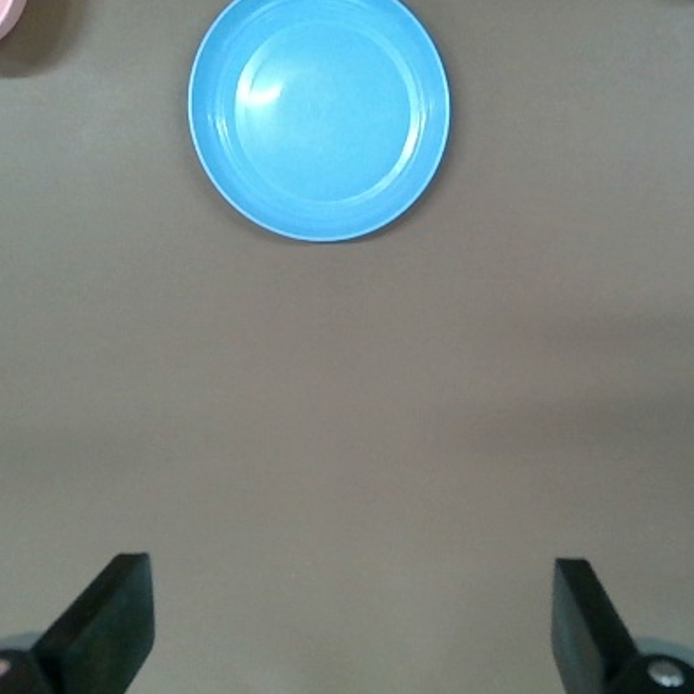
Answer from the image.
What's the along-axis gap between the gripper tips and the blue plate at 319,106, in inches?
15.6 inches.

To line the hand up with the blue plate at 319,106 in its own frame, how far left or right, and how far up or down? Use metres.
0.052 metres to the left; 0.188 metres up.

